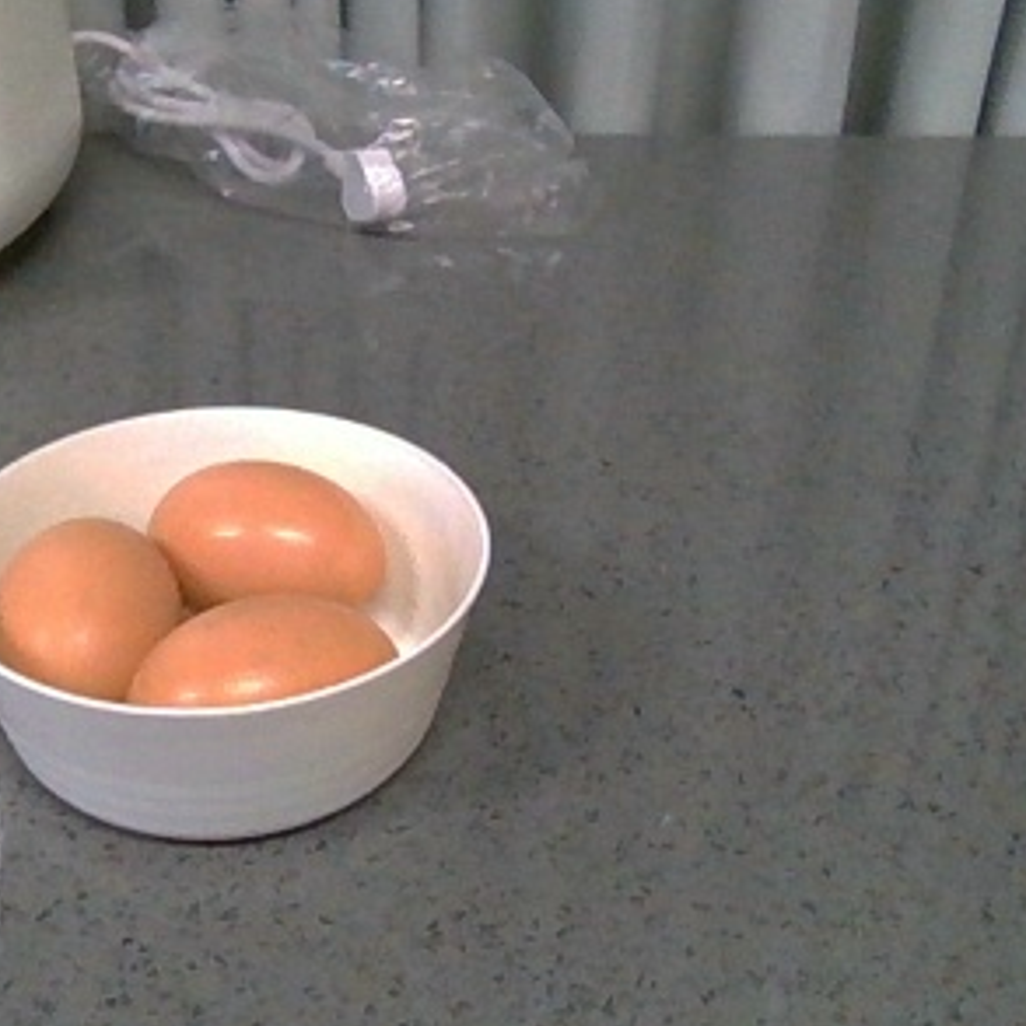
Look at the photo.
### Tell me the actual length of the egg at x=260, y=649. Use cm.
5.0 cm.

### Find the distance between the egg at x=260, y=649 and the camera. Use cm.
27.1 cm.

